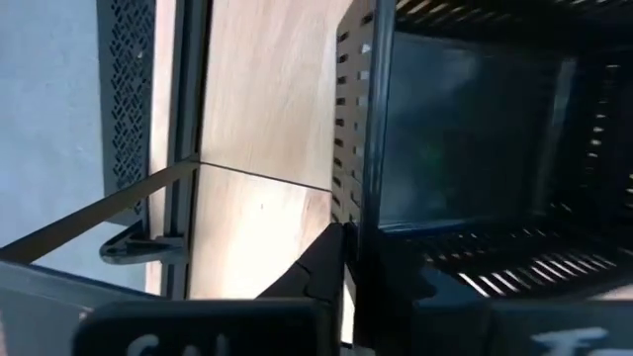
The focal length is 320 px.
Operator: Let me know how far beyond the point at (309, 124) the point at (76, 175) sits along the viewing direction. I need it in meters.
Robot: 1.056 m
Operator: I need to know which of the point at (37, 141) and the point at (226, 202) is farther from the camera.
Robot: the point at (37, 141)
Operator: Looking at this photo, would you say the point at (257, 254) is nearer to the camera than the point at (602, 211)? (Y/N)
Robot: N
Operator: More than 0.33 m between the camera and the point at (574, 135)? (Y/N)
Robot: N
